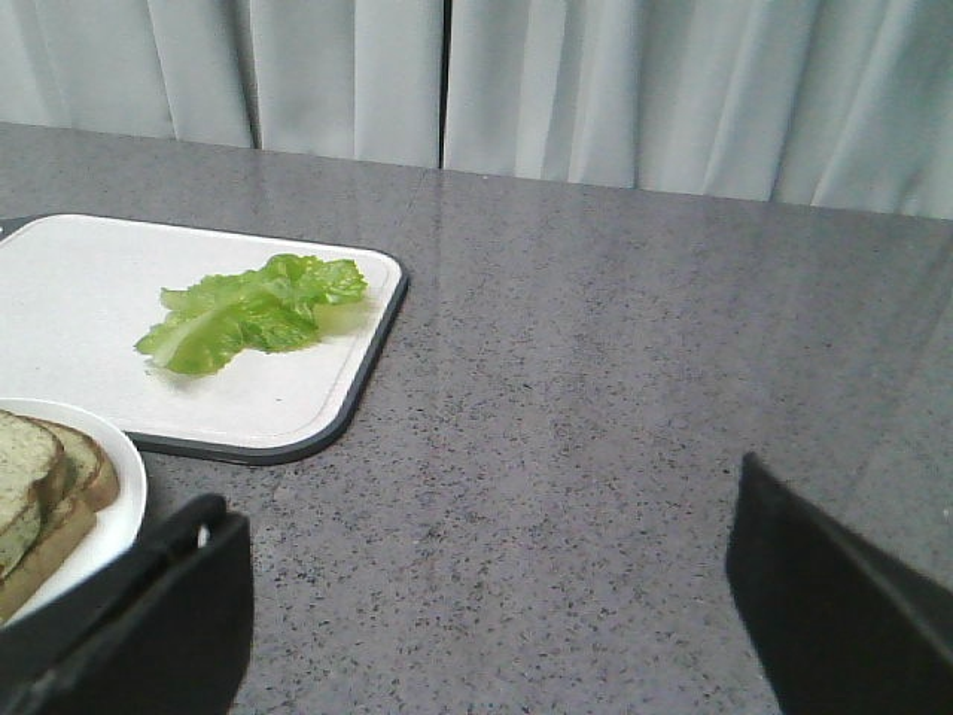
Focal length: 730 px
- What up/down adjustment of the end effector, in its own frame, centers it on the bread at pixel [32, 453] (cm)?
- The up/down offset of the bread at pixel [32, 453] from the tool axis, in the tool frame, is 9.2cm down.
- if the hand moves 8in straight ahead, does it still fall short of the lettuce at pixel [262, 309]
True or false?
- true
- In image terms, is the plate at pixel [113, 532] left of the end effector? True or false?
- true
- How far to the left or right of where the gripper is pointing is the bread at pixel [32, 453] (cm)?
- Roughly 20.1cm left for the bread at pixel [32, 453].
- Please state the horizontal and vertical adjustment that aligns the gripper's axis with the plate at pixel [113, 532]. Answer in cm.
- The sideways and vertical offset from the gripper's axis to the plate at pixel [113, 532] is 16.6cm left and 12.7cm down.
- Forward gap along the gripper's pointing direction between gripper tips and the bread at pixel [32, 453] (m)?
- The bread at pixel [32, 453]: 0.192m.
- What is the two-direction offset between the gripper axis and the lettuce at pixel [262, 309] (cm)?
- It's 14.2cm left and 7.8cm down in the gripper's frame.
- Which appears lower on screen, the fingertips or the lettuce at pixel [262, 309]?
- In the photo, the fingertips appear lower than the lettuce at pixel [262, 309].
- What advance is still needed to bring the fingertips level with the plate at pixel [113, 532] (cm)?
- About 18.2cm along the axis.
